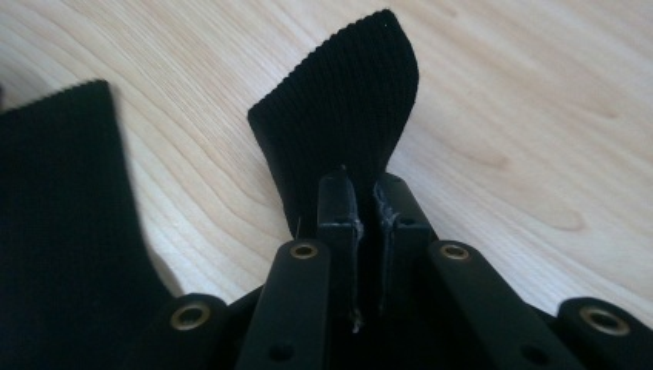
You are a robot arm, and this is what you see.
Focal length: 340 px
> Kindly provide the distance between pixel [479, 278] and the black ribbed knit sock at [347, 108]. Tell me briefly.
approx 6.8 centimeters
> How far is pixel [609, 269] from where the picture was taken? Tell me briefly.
About 14.4 centimeters.
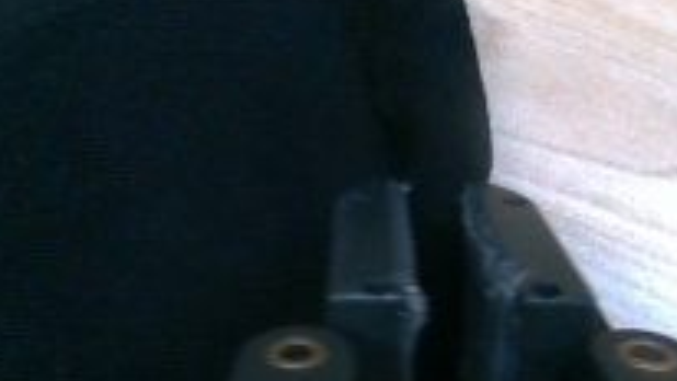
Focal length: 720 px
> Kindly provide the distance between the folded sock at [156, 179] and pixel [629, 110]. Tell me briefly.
approx 7.9 centimeters
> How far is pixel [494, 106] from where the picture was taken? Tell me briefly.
About 11.7 centimeters.
